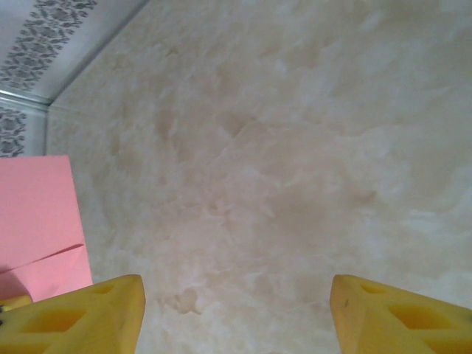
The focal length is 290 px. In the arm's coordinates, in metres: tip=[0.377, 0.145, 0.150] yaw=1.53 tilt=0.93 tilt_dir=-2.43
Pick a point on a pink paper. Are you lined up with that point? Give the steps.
Pink paper: pixel (43, 251)
Going straight down, the gripper lands at: (376, 257)
Gap right in the image ~ -0.261 m
Gap up in the image ~ 0.000 m
Image right, in the arm's axes = (cos(yaw), sin(yaw)) = (cos(1.53), sin(1.53)) = (0.041, 0.999)
Image up, in the arm's axes = (-sin(yaw), cos(yaw)) = (-0.999, 0.041)
Move = gap right * image right + gap up * image up = -0.261 * (0.041, 0.999) + 0.000 * (-0.999, 0.041) = (-0.011, -0.261) m
New position = tip + move = (0.377, 0.145) + (-0.011, -0.261) = (0.366, -0.116) m
Distance to move = sqrt((-0.011)**2 + (-0.261)**2) = 0.261 m
Lined up (within 0.02 m)? 0.261 >= 0.02, so no
